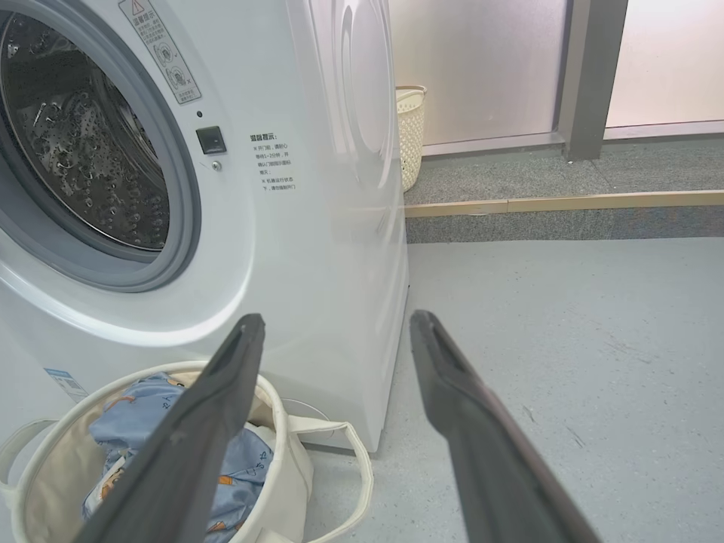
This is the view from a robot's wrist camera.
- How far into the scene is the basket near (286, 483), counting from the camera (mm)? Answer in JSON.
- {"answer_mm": 368}
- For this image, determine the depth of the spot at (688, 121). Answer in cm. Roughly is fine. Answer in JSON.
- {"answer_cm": 108}
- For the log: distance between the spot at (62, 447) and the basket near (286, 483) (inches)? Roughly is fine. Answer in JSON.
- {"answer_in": 11}
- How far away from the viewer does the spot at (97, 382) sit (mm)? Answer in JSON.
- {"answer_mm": 585}
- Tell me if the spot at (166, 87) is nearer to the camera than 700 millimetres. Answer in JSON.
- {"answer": true}
